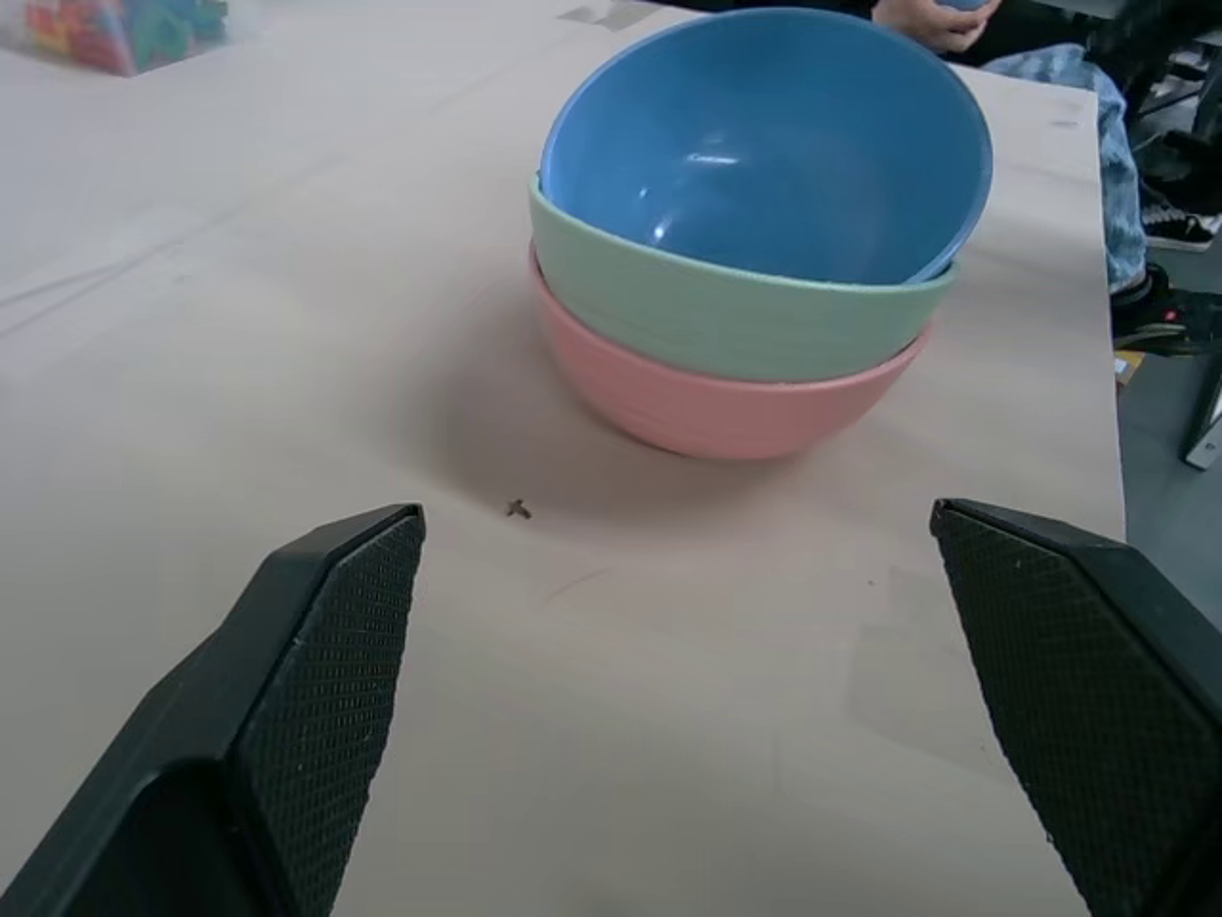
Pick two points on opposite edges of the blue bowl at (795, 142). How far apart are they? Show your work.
Real span ≈ 12.6 cm
Endpoints: (565, 107), (989, 173)
Apparent span = √((989 − 565)² + (173 − 107)²) = 429 px
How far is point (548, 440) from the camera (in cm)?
25.8
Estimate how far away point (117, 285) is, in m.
0.310
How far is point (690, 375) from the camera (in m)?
0.198
